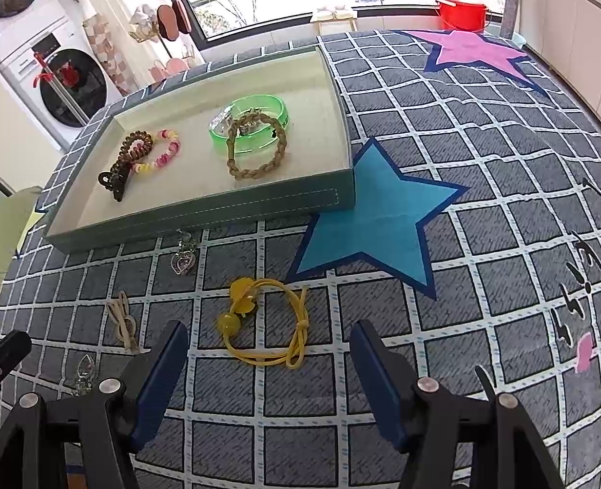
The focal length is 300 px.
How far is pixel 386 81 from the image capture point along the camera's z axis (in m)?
0.274

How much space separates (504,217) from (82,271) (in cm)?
34.8

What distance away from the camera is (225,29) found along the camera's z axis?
1.643 metres

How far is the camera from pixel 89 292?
0.209m

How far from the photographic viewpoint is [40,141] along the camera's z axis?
770 mm

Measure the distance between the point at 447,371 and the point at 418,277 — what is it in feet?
0.184

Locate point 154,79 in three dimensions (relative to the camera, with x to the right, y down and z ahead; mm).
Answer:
(-872, -1034, 1488)

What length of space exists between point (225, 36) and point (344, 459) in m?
2.209

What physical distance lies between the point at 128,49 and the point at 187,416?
6.760 feet

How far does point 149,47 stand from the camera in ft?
4.695

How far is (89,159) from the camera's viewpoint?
0.288 m

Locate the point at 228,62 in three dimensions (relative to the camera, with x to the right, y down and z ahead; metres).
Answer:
(-0.101, -0.277, 0.384)

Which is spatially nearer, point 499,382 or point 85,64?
point 499,382

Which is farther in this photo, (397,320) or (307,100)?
(307,100)

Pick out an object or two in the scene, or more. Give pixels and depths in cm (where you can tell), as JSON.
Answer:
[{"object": "heart pendant", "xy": [183, 258], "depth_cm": 20.2}, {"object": "green bangle", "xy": [249, 124]}, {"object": "small silver pendant", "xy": [84, 373], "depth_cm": 16.8}, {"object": "teal tray", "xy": [203, 214], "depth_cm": 19.8}, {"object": "beige tie", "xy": [122, 317]}, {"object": "red bucket", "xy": [463, 12]}]

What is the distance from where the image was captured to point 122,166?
0.261 metres

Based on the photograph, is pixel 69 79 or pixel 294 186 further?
pixel 69 79

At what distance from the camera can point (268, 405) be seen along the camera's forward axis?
0.142m
